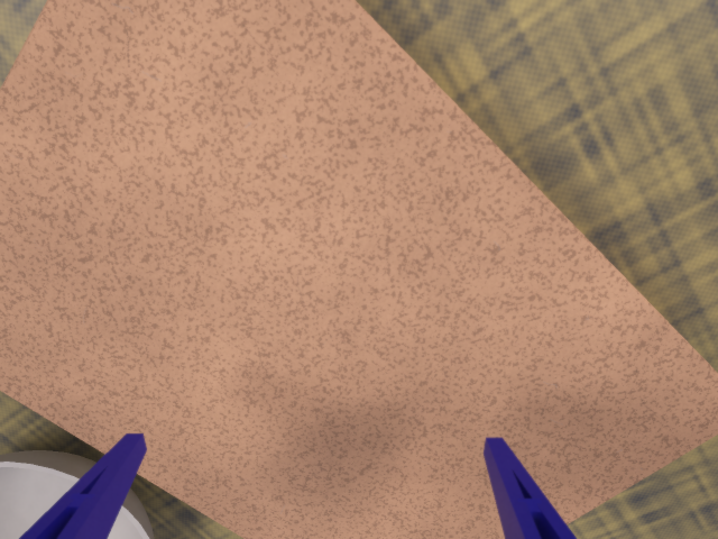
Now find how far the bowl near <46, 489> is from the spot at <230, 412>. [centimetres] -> 14.8 cm
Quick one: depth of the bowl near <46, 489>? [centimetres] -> 23.6 cm
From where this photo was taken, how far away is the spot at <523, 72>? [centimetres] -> 15.3 cm
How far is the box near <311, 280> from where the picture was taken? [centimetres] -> 13.8 cm
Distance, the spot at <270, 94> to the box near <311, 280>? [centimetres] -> 5.1 cm
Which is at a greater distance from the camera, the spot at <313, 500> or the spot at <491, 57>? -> The spot at <313, 500>
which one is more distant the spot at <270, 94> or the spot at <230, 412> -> The spot at <230, 412>
